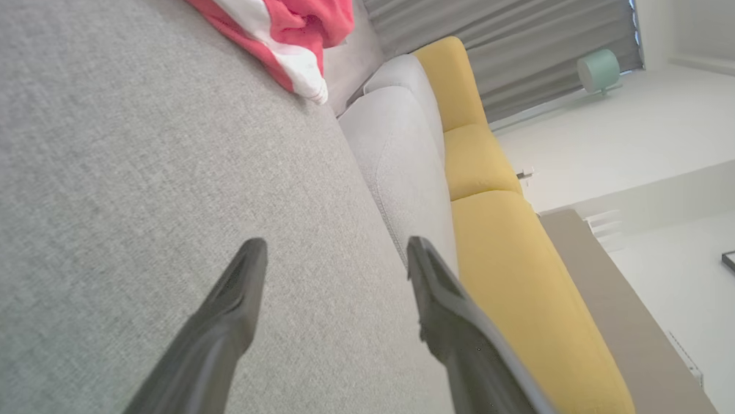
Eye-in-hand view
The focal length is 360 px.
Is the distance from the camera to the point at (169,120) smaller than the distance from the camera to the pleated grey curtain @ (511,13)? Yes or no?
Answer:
yes
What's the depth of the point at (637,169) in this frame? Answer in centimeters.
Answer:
198.2
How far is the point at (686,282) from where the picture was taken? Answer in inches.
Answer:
61.7
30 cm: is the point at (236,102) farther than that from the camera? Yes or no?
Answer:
no
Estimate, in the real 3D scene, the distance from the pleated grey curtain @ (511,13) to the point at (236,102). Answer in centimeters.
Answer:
375.1
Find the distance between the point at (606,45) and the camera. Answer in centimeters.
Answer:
331.0
